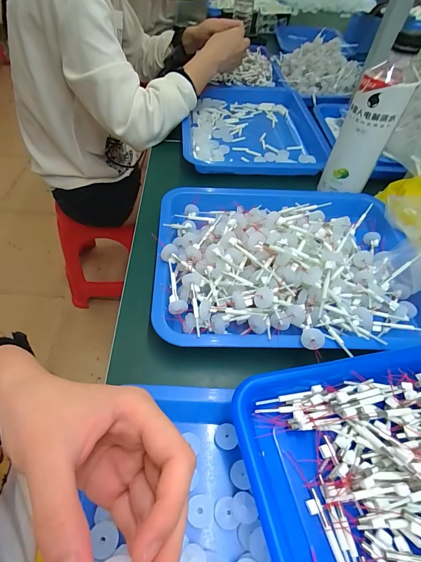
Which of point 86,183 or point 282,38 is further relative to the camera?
point 282,38

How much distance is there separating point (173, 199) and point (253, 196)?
0.12 metres

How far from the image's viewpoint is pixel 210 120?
667 millimetres

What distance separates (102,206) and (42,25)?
1.284ft

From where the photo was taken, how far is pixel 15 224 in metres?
1.51

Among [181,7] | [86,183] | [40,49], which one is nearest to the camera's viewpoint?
[40,49]

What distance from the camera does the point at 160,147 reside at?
2.007 feet

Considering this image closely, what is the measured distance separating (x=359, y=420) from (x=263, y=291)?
0.14 metres

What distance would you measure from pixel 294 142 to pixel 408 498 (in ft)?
2.03

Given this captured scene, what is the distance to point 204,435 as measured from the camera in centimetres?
28.0

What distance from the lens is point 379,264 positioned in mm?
401

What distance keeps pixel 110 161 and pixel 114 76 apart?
0.983 ft

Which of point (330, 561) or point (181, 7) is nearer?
point (330, 561)

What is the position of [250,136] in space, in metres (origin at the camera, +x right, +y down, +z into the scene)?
(0.080, -0.295, 0.653)

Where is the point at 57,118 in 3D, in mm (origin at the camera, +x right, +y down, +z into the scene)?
(-327, -344, 653)

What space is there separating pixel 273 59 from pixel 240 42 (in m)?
0.28

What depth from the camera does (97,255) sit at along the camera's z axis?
1.40 meters

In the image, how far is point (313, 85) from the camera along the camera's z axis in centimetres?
76.3

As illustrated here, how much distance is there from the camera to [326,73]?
773 millimetres

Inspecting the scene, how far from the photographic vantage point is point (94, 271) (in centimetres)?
138.3

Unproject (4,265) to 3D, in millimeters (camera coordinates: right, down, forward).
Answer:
(-933, -67, 1353)

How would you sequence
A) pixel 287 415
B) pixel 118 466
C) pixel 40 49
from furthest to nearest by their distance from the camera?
pixel 40 49
pixel 287 415
pixel 118 466

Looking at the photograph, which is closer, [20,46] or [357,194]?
[357,194]
